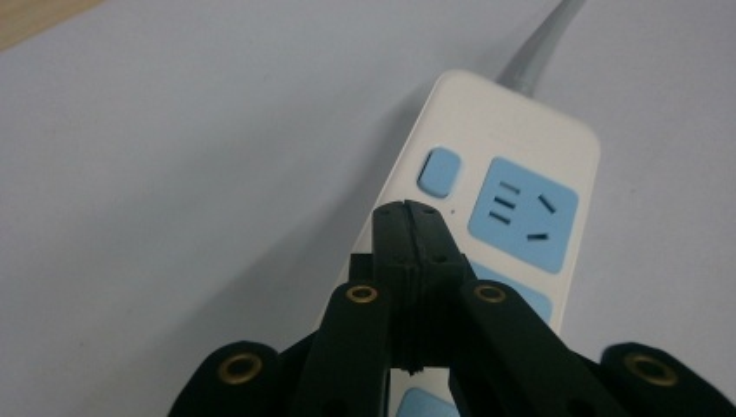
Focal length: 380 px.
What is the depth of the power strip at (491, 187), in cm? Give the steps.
Physical span ≈ 6.8 cm
Edge pixels: (406, 144), (580, 233)
Span in the image = √((580 - 406)² + (233 - 144)²) = 195 px
Distance = focal length · physical span / span in the image = 380 · 6.8 / 195 = 13.3 cm
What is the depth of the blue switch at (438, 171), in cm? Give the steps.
Physical span ≈ 1.2 cm
Edge pixels: (423, 165), (455, 179)
Span in the image = √((455 - 423)² + (179 - 165)²) = 35 px
Distance = focal length · physical span / span in the image = 380 · 1.2 / 35 = 13.0 cm
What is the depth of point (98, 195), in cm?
14.6
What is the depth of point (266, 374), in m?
0.056
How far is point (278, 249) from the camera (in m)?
0.147
